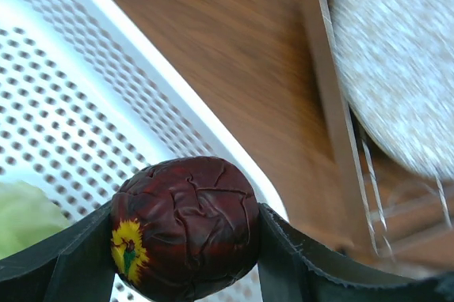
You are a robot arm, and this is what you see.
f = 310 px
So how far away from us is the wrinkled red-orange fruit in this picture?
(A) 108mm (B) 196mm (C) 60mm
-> A
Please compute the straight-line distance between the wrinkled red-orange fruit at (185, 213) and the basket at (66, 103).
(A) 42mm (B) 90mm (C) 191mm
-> C
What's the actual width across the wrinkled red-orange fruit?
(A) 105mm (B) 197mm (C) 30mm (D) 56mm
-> D
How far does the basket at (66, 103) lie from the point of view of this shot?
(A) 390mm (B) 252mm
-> B
